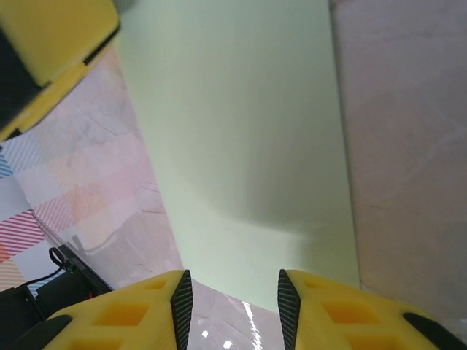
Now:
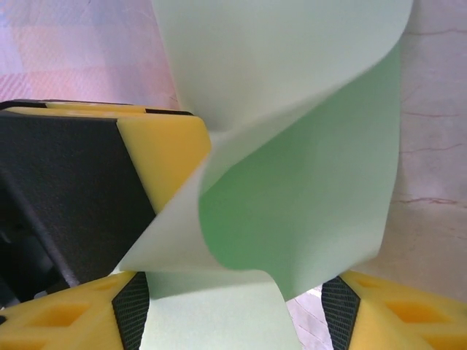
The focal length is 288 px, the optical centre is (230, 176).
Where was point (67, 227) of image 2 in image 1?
out of view
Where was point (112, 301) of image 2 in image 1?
on the gripper
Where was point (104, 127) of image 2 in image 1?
moved
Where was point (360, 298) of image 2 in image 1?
on the gripper
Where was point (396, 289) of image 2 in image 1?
on the gripper
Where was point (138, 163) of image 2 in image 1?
out of view
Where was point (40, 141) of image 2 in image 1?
out of view
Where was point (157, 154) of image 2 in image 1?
out of view
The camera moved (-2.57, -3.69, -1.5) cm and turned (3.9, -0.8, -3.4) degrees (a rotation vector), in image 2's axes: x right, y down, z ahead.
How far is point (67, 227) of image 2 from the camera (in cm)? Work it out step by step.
Same point in image 1: out of view, so can't triangulate
Depth by eye ≈ 8.2 cm
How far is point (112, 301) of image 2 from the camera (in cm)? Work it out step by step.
Same point in image 1: it moves with the camera, so can't triangulate
Depth by eye ≈ 7.0 cm
